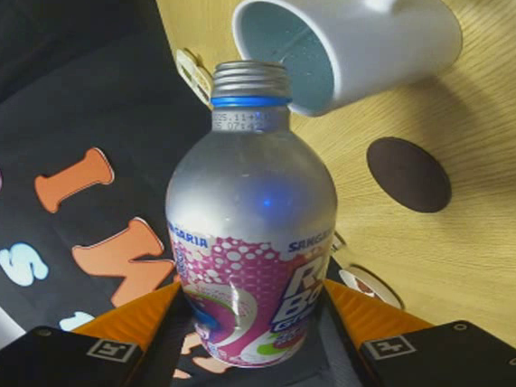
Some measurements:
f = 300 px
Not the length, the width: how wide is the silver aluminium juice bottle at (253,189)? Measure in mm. 58 mm.
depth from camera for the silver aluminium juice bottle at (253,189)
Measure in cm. 8.6 cm.
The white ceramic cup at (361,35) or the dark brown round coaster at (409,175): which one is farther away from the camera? The dark brown round coaster.
